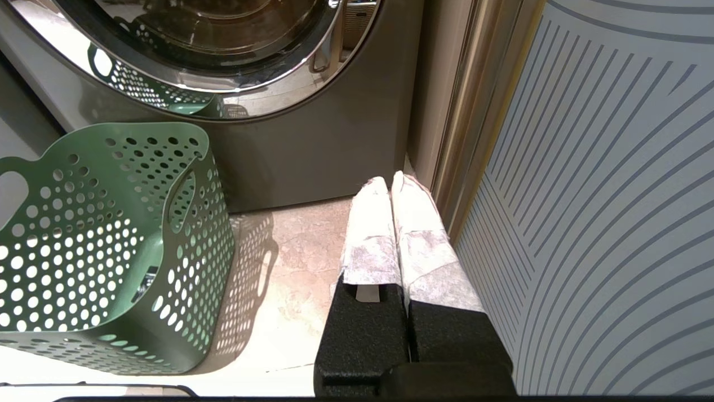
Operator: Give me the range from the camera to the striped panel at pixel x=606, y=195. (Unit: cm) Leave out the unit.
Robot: 23.5
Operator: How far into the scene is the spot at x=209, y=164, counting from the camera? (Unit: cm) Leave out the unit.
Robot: 62.4
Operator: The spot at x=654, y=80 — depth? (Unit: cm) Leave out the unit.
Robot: 19.2
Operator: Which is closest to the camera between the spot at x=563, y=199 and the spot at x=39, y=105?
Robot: spot at x=563, y=199
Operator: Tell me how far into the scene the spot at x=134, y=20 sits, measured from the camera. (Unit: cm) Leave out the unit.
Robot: 54.9
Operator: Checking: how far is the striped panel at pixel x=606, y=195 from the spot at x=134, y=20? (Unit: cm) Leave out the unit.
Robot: 65.0
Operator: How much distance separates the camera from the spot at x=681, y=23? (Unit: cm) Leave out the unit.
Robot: 17.6
